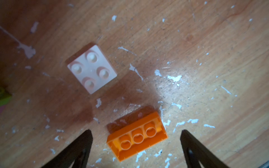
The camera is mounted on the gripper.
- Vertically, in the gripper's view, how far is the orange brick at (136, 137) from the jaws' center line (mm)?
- down 16mm
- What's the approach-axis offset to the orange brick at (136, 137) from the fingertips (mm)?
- 8mm
